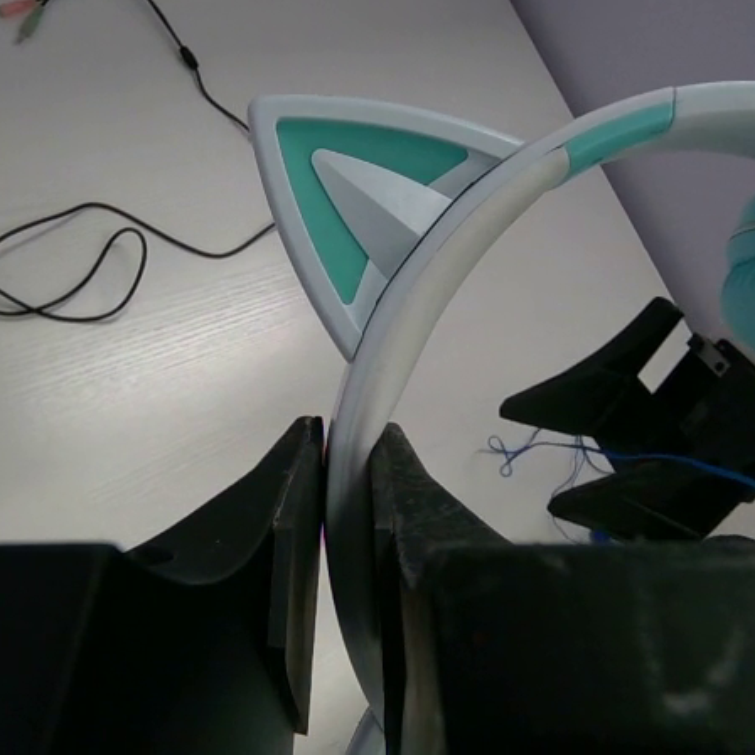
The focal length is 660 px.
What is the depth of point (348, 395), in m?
0.125
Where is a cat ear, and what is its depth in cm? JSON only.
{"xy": [359, 174], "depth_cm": 12.5}
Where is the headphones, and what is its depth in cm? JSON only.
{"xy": [390, 198], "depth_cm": 12.4}
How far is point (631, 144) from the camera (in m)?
0.126
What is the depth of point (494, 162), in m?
0.126
